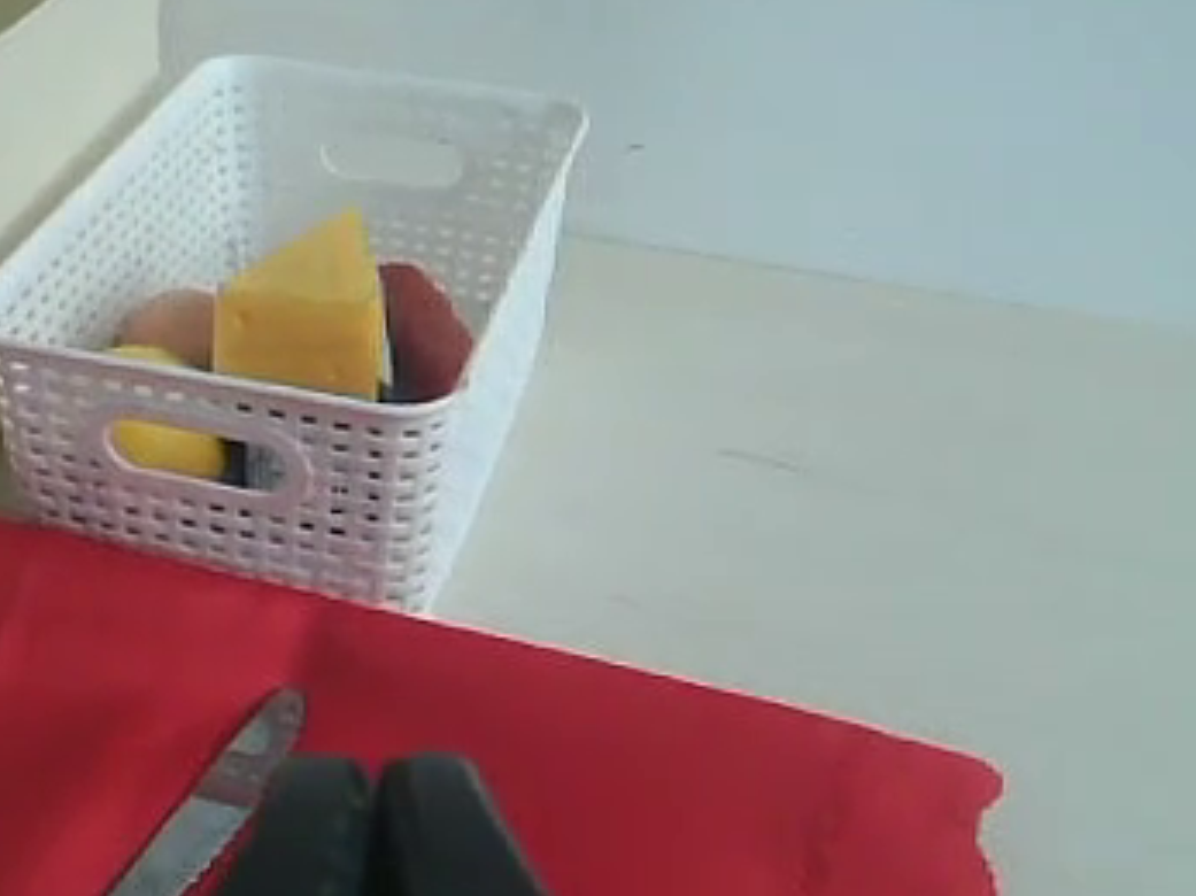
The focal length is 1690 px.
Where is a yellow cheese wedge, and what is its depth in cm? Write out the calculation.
Pixel: (305, 311)
Opposite edges: (218, 304), (380, 304)
Size in the image = 380 - 218 = 162 px
Actual size ≈ 4.8 cm
Depth = focal length * actual size / size in the image = 1690 * 4.8 / 162 = 50.1 cm
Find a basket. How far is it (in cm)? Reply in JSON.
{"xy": [267, 146], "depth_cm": 65.2}
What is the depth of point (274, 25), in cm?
70.9
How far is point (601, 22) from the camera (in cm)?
66.1
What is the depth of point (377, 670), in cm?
47.1
